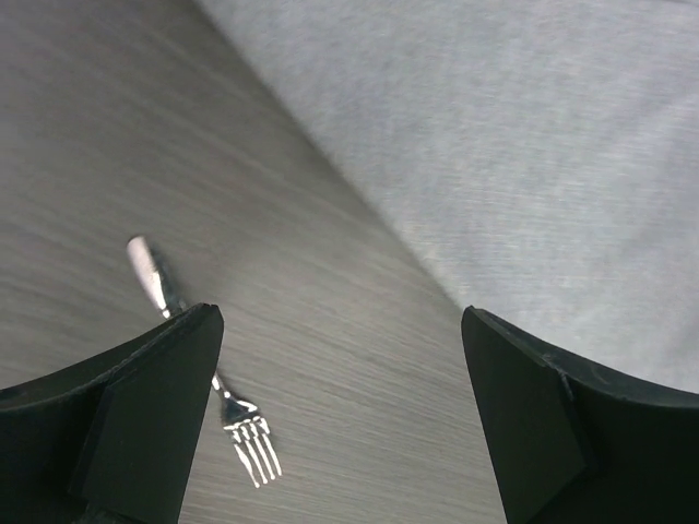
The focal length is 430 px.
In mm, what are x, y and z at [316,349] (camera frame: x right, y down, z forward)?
(-21, 51, 258)

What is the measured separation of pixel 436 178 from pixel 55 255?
198 mm

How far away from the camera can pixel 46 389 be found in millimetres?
76

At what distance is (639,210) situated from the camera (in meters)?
0.284

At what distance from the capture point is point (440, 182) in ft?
0.792

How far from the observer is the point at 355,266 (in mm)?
246

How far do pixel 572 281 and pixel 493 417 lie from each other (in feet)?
0.676

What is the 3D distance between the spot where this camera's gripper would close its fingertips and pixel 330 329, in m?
0.108

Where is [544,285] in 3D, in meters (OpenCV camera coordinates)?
(0.129, 0.014, 0.285)

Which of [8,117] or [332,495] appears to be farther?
[332,495]

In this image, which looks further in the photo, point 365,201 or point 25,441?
point 365,201

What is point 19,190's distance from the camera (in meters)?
0.190

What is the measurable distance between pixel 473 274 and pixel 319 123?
0.132 meters

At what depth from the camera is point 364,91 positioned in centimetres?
21.4

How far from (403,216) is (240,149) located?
9.5 centimetres

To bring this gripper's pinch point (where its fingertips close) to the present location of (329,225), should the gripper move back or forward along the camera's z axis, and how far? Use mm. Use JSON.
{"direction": "forward", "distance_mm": 84}

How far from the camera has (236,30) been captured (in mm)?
191

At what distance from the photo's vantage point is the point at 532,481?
0.094 metres

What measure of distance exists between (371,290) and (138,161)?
14.0 cm

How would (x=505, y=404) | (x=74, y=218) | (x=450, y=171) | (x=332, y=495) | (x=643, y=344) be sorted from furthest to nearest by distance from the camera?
(x=643, y=344) > (x=332, y=495) > (x=450, y=171) > (x=74, y=218) > (x=505, y=404)

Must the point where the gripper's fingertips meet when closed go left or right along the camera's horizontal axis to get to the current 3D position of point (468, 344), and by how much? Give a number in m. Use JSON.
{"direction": "right", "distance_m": 0.043}

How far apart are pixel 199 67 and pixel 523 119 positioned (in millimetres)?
173

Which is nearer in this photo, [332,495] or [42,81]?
[42,81]

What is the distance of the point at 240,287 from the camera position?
0.232m

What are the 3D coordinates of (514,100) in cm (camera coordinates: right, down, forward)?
(9.1, -9.0, 23.6)

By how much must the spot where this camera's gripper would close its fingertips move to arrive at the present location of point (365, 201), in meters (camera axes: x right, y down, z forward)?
(0.011, -0.053, 0.085)

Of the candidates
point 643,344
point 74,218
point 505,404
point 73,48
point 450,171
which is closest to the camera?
point 505,404
